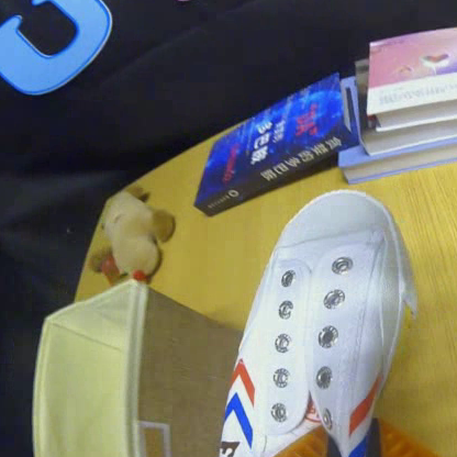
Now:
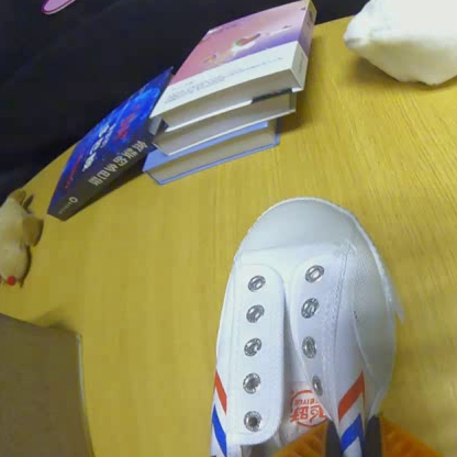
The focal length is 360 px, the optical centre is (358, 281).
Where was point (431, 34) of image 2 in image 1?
out of view
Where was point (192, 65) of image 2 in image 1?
[384, 73]
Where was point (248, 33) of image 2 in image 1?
[430, 52]
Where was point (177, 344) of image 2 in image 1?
[411, 330]
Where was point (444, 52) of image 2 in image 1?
out of view
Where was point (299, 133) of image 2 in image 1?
out of view
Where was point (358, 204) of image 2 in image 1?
out of view
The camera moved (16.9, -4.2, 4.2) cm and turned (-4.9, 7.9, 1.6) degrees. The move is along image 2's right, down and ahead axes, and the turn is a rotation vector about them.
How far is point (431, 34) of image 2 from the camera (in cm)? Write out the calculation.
Same point in image 1: out of view, so can't triangulate
Estimated depth ≈ 25.3 cm
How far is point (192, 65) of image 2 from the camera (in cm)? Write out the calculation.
Same point in image 1: (384, 73)
Lens distortion: too large to triangulate
Estimated depth ≈ 32.4 cm
